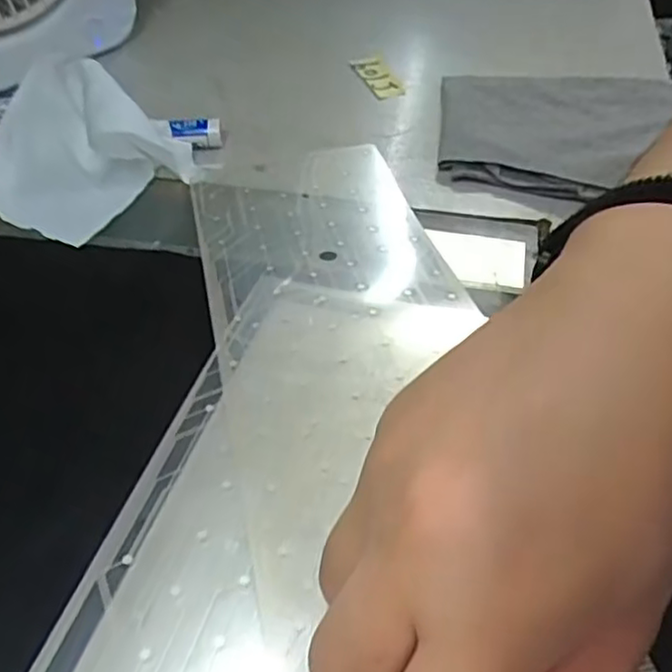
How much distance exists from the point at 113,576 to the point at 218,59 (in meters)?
0.388

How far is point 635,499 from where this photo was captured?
0.478 feet

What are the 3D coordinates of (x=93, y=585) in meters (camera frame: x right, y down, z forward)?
(-0.074, 0.076, 0.208)

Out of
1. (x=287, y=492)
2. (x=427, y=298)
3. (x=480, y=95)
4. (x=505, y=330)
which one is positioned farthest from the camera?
(x=480, y=95)

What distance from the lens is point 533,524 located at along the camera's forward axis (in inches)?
5.49

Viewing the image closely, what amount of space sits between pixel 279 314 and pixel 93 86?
0.592 feet

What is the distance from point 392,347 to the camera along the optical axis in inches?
10.68

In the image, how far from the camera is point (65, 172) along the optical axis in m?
0.370

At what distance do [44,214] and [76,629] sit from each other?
9.02 inches

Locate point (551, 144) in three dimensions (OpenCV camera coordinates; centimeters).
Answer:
(12.7, -11.2, 39.5)

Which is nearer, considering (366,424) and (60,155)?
(366,424)

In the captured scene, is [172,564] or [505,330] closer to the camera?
[505,330]

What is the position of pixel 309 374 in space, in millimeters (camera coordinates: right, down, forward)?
(-10, 15, 263)

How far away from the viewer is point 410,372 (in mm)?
260

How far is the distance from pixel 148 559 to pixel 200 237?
0.172m

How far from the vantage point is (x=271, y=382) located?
25.9 centimetres

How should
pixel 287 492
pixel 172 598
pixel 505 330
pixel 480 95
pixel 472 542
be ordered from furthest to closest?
pixel 480 95, pixel 287 492, pixel 172 598, pixel 505 330, pixel 472 542

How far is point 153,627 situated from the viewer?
0.198 metres

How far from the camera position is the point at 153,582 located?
20.7cm

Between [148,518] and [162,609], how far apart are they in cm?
3.2

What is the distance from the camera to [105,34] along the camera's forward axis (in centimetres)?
47.6

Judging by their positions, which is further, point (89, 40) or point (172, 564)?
point (89, 40)

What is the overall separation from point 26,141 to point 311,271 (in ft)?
0.644
